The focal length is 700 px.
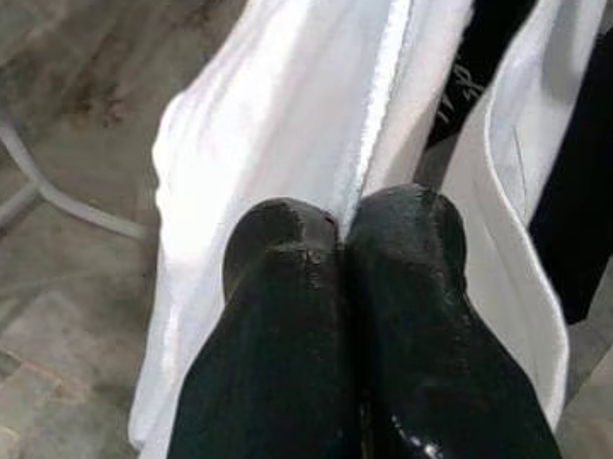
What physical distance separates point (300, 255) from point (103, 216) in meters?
0.983

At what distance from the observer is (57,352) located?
91.7cm

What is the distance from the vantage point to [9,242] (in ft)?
3.434

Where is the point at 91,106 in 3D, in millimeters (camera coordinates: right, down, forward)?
(-411, -236, 1314)

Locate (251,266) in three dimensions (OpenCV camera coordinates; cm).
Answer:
(-0.6, 0.4, 8.0)

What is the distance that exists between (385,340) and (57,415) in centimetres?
87.9

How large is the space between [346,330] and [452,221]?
0.026m

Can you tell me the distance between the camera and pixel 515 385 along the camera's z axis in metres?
0.065

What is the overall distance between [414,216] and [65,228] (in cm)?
106.6

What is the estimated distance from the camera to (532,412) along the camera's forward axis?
2.51 inches

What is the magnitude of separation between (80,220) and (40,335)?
0.741ft

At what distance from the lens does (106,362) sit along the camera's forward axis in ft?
3.002

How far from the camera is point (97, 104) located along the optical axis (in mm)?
1321

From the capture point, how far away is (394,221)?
85 mm

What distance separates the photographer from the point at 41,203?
3.662 ft

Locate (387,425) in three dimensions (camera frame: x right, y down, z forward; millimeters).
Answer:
(7, 17, 62)

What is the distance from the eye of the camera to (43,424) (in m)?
0.851
